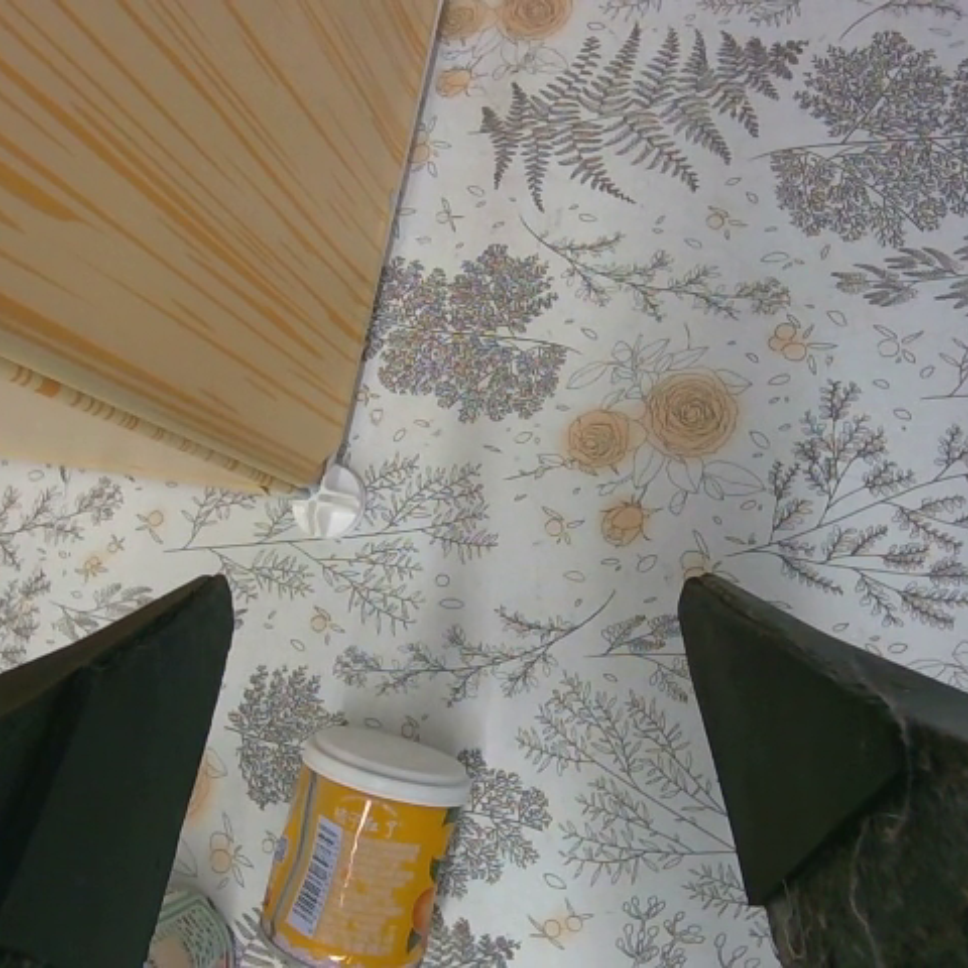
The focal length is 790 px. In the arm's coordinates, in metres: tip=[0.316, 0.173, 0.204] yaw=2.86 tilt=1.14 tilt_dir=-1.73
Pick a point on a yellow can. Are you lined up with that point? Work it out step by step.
Yellow can: at (380, 797)
Where the gripper would land, going straight down: (586, 649)
Error right in the picture ≈ -0.066 m
Error up in the picture ≈ -0.053 m
Picture right, in the arm's axes = (cos(yaw), sin(yaw)) = (cos(2.86), sin(2.86)) = (-0.961, 0.278)
Picture up, in the arm's axes = (-sin(yaw), cos(yaw)) = (-0.278, -0.961)
Move = error right × picture right + error up × picture up = -0.066 × (-0.961, 0.278) + (-0.053) × (-0.278, -0.961) = (0.078, 0.033) m
New position = tip + move = (0.316, 0.173) + (0.078, 0.033) = (0.394, 0.206) m
Length of the move = √(0.078² + 0.033²) = 0.085 m
Lined up (within 0.02 m)? 0.085 ≥ 0.02, so no
